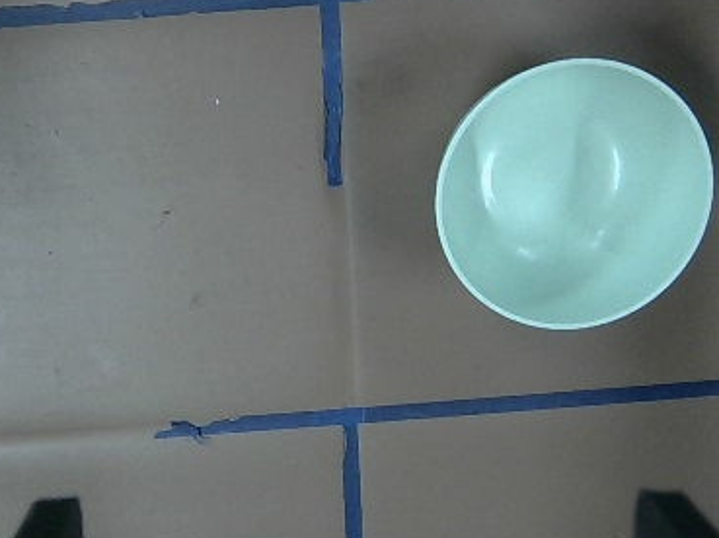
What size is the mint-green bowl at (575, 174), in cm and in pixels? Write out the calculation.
Real size ≈ 13.3 cm
Edges: (437, 193), (712, 193)
Size in the image = 712 - 437 = 275 px
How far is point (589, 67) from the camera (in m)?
0.430
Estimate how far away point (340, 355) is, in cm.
51.2
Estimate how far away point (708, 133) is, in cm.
48.7
